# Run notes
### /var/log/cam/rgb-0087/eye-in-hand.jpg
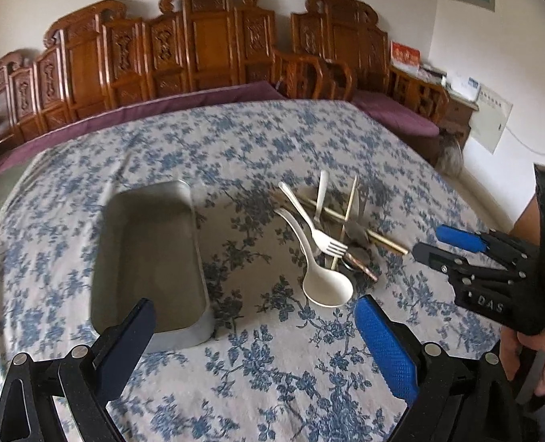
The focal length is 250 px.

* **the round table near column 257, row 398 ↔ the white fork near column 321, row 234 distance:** 20.1 centimetres
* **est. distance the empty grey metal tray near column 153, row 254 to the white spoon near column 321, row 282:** 21.6 centimetres
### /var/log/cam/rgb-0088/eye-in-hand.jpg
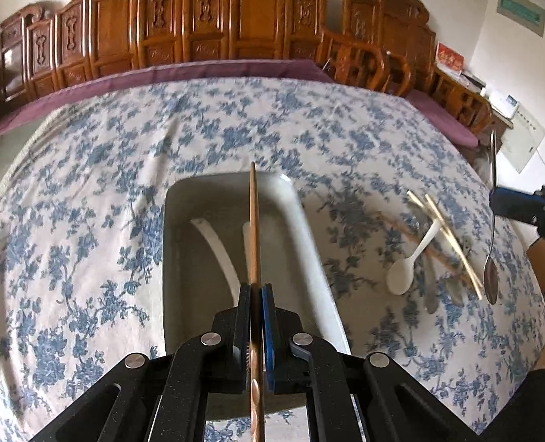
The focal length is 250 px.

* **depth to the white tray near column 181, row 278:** 21.9 centimetres
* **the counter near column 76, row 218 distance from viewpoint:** 24.1 centimetres
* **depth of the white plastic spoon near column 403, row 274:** 25.6 centimetres
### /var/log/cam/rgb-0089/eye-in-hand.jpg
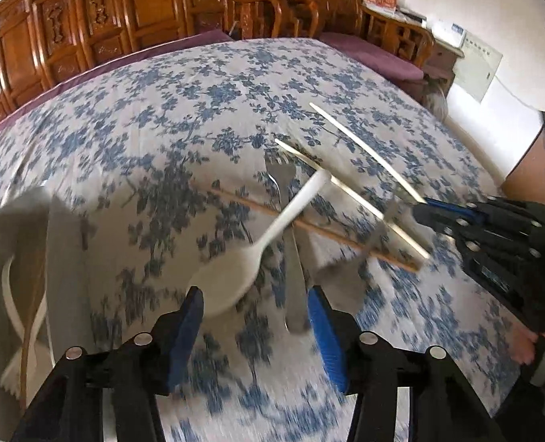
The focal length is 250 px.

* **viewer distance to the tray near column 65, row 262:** 13.0 centimetres
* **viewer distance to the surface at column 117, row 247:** 17.5 centimetres
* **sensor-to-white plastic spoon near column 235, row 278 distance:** 16.6 centimetres
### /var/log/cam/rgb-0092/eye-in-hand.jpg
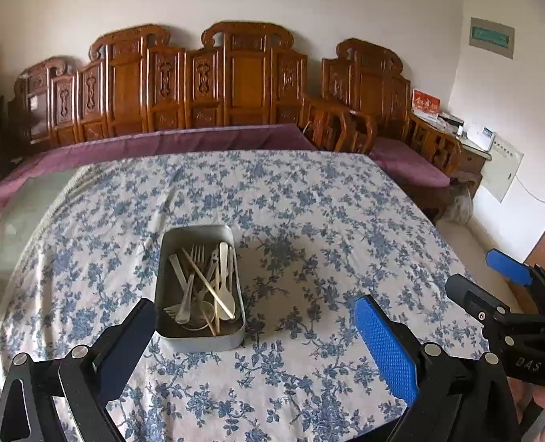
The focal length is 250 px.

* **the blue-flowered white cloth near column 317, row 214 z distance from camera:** 57.4 centimetres
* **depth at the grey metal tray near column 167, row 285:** 35.4 centimetres
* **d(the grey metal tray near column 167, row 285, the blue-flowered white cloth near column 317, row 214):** 36.9 centimetres
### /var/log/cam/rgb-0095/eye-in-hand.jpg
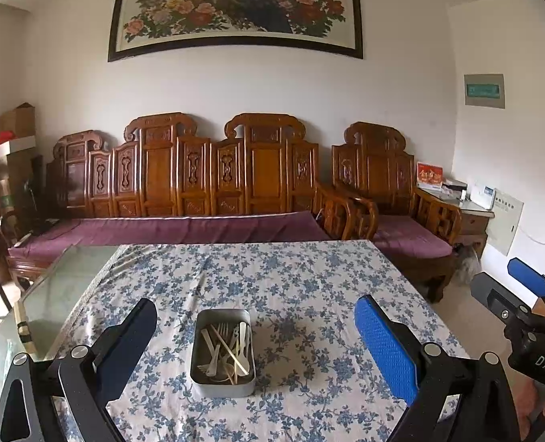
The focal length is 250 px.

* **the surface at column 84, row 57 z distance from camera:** 113.5 centimetres
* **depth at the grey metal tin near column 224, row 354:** 45.8 centimetres
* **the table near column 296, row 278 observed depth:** 76.9 centimetres
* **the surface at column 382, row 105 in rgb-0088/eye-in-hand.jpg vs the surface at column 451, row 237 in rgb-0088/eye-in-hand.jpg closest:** The surface at column 451, row 237 in rgb-0088/eye-in-hand.jpg
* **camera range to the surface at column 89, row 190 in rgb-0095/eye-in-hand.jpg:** 142.2 centimetres
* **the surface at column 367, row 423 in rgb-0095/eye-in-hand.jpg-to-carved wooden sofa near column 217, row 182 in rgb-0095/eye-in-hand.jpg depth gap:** 122.2 centimetres
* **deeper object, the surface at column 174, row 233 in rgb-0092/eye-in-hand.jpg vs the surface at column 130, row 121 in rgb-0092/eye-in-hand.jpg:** The surface at column 130, row 121 in rgb-0092/eye-in-hand.jpg
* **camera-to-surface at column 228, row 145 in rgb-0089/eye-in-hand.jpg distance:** 25.2 centimetres
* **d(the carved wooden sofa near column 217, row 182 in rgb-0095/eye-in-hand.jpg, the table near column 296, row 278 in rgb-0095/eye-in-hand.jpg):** 98.3 centimetres
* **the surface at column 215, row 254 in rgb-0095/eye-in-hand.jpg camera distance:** 88.4 centimetres
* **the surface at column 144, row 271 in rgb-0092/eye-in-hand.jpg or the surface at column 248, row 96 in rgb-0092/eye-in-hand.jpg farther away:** The surface at column 248, row 96 in rgb-0092/eye-in-hand.jpg
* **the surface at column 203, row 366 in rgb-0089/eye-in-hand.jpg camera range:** 13.6 centimetres
